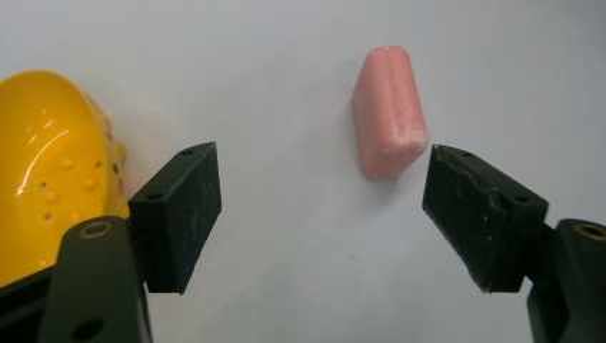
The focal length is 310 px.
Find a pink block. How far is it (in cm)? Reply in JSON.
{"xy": [388, 110], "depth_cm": 18.3}
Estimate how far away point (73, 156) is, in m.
0.189
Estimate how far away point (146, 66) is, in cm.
24.7
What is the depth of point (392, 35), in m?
0.274
